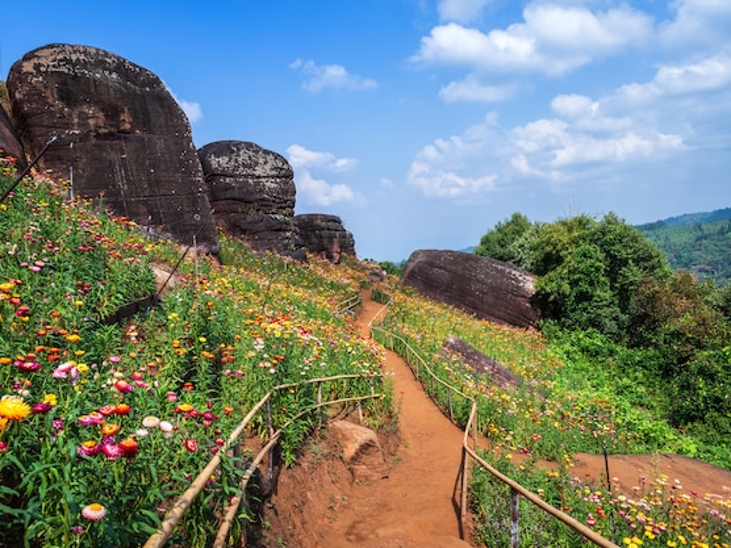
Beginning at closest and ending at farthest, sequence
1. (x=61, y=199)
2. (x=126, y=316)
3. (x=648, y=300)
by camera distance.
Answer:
(x=126, y=316)
(x=61, y=199)
(x=648, y=300)

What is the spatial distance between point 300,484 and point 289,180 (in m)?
23.7

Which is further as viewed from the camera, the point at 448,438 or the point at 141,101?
the point at 141,101

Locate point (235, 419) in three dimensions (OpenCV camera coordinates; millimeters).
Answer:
(-1326, 1494, 5108)

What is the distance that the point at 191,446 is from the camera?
10.6 ft

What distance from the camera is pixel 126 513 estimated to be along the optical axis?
269 cm

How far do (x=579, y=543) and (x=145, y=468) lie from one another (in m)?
4.98

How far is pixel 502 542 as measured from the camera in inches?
240

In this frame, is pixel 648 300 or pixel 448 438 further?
pixel 648 300

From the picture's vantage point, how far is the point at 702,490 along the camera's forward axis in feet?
32.8

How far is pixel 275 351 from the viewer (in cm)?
705

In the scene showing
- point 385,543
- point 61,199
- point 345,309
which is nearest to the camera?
point 385,543

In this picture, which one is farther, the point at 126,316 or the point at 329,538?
the point at 126,316

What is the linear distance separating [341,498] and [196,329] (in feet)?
10.1

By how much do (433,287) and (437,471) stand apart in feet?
83.7

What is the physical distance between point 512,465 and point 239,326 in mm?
4701

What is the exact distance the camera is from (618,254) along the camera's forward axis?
28.2 metres

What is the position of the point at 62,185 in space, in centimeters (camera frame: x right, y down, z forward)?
(-757, -220, 1240)

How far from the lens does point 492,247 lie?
4823 cm

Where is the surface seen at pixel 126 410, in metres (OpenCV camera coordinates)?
(-1.31, 0.75, 2.72)

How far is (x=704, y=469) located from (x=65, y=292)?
1354 cm

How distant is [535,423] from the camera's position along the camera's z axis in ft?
39.1

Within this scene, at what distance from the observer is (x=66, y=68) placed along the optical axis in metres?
16.8
